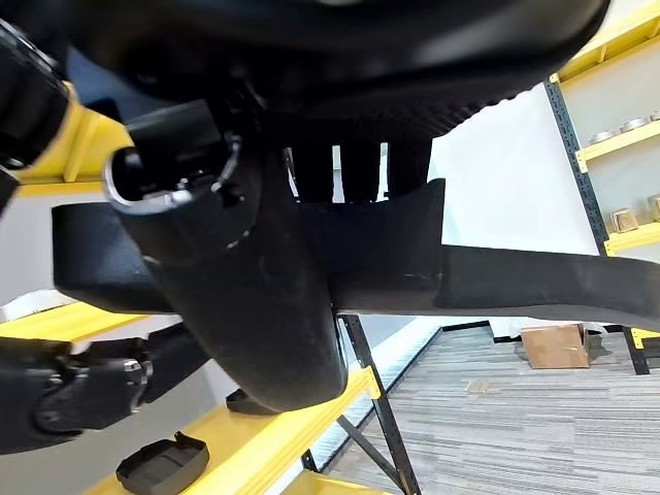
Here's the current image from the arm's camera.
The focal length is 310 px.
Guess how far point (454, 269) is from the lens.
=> Approximately 0.090 metres
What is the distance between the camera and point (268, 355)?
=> Approximately 0.075 metres
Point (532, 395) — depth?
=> Approximately 1.515 metres
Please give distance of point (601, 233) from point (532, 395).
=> Approximately 0.827 metres
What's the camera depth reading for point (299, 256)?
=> Approximately 0.069 metres
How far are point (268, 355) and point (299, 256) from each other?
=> Approximately 0.026 metres
